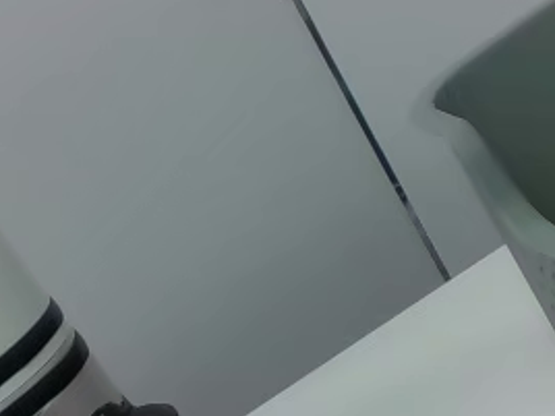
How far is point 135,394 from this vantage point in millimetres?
887

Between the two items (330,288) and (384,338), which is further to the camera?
(330,288)

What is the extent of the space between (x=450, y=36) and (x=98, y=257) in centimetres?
28.9

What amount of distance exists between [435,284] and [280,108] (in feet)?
0.58

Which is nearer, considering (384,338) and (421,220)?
(384,338)

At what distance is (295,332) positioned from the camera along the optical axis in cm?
90.9

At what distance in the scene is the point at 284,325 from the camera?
2.973 feet

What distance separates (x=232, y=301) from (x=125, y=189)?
11.4 centimetres

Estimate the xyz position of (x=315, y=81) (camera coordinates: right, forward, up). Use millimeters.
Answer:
(26, 880, 88)

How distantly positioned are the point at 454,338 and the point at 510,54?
0.27 m

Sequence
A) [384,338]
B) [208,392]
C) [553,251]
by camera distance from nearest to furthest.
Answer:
[553,251] < [384,338] < [208,392]

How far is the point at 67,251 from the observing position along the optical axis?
0.85 meters

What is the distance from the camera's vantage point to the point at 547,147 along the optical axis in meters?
0.52

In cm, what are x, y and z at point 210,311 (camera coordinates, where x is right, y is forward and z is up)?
(-4.8, 89.1, -7.4)

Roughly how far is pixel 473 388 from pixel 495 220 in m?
0.25

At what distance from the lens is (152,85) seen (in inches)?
33.49

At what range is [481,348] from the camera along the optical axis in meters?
0.71

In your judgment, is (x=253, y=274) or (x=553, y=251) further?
(x=253, y=274)

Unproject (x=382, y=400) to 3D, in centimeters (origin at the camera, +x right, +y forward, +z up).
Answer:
(6.0, 71.6, -11.0)

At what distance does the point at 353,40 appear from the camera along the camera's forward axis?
0.88 meters

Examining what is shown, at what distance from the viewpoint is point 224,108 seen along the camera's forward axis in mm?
868

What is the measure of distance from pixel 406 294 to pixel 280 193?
0.407 ft

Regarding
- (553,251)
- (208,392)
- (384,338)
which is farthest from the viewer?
(208,392)
